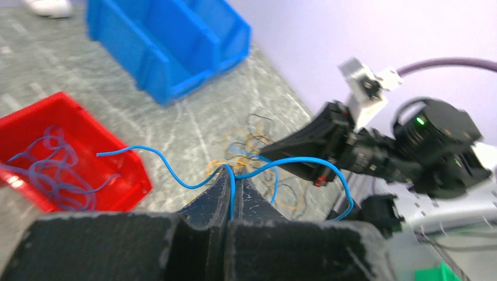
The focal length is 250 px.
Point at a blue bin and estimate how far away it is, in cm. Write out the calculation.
Location: (176, 41)
Opposite edges: (109, 52), (249, 52)
Span in pixels = 249 - 109 = 140 px
True span ≈ 33.0 cm
Distance from the camera = focal length × true span / span in pixels = 250 × 33.0 / 140 = 58.9 cm
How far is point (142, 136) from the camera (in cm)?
45.8
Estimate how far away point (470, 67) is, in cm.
57.6
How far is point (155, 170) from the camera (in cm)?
44.1
